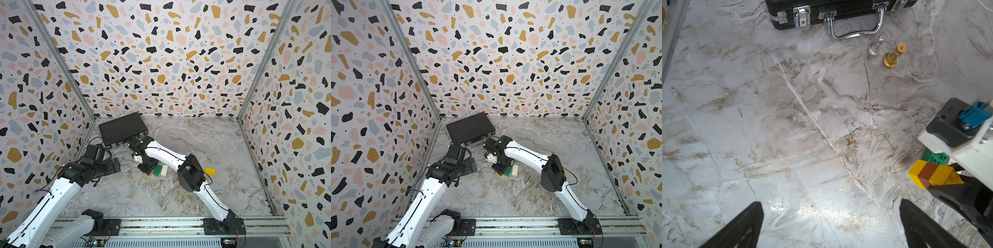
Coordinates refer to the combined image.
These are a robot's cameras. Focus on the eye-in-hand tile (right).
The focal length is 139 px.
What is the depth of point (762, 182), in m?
0.241
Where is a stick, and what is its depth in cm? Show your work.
Pixel: (931, 175)
Edges: (933, 186), (938, 164)
Size in pixels = √((938 − 933)² + (186 − 164)²) = 23 px
True size ≈ 3.3 cm
Depth = focal length × true size / size in pixels = 139 × 3.3 / 23 = 19.9 cm
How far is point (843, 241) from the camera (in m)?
0.253
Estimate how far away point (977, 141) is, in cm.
12.1
